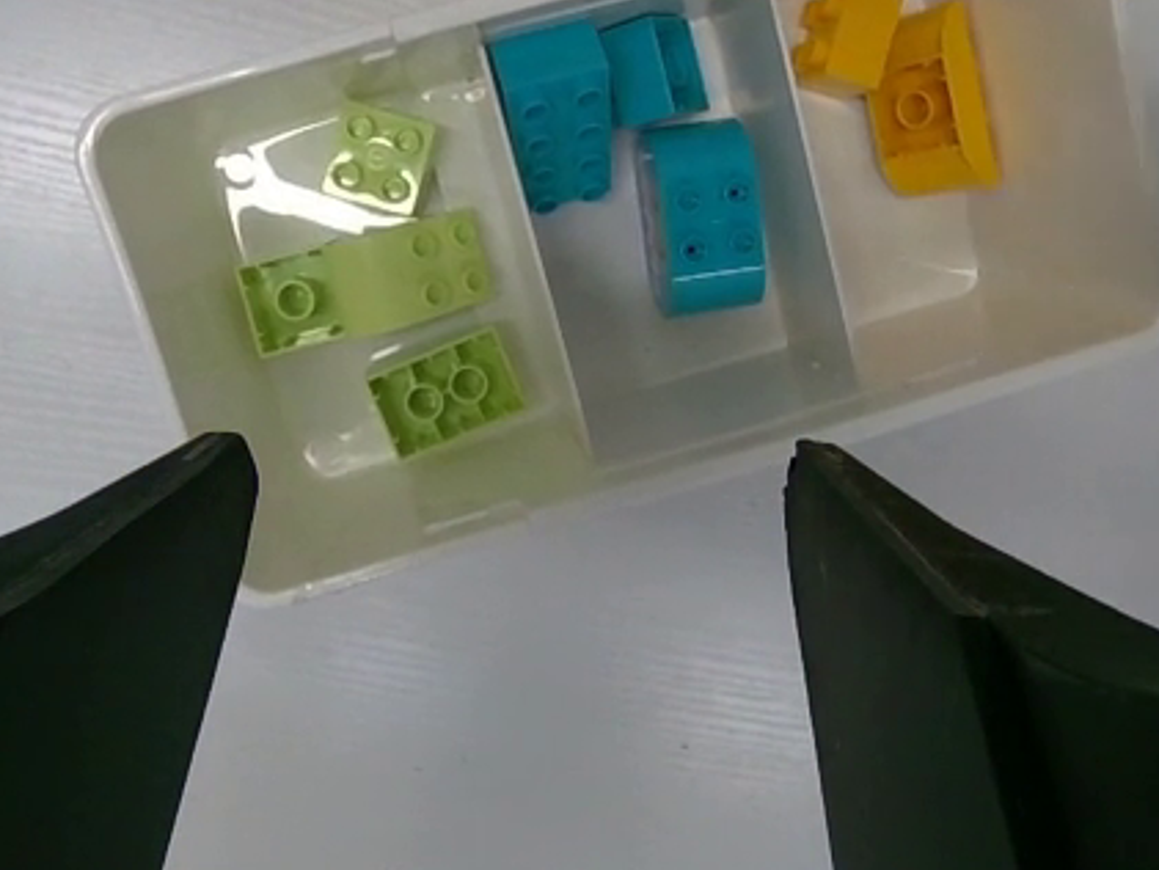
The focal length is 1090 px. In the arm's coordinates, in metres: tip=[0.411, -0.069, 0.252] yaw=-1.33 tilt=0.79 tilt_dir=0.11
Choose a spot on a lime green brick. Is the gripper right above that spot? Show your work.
Lime green brick: at (455, 389)
Where the gripper would land: (447, 327)
Error right in the picture ≈ 0.002 m
Error up in the picture ≈ -0.020 m
Picture right, in the arm's axes = (cos(yaw), sin(yaw)) = (cos(-1.33), sin(-1.33)) = (0.238, -0.971)
Picture up, in the arm's axes = (-sin(yaw), cos(yaw)) = (0.971, 0.238)
Move = error right · picture right + error up · picture up = 0.002 · (0.238, -0.971) + (-0.020) · (0.971, 0.238) = (-0.019, -0.007) m
Goal = tip + move = (0.411, -0.069) + (-0.019, -0.007) = (0.392, -0.076) m
Distance to move = √((-0.019)² + (-0.007)²) = 0.02025 m
Lined up (within 0.02 m)? 0.02025 ≥ 0.02, so no
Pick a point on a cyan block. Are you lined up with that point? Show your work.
Cyan block: at (700, 174)
Where the gripper would land: (447, 327)
Error right in the picture ≈ 0.078 m
Error up in the picture ≈ 0.051 m
Picture right, in the arm's axes = (cos(yaw), sin(yaw)) = (cos(-1.33), sin(-1.33)) = (0.238, -0.971)
Picture up, in the arm's axes = (-sin(yaw), cos(yaw)) = (0.971, 0.238)
Move = error right · picture right + error up · picture up = 0.078 · (0.238, -0.971) + 0.051 · (0.971, 0.238) = (0.068, -0.064) m
Goal = tip + move = (0.411, -0.069) + (0.068, -0.064) = (0.479, -0.133) m
Distance to move = √(0.068² + (-0.064)²) = 0.093 m
Lined up (within 0.02 m)? 0.093 ≥ 0.02, so no
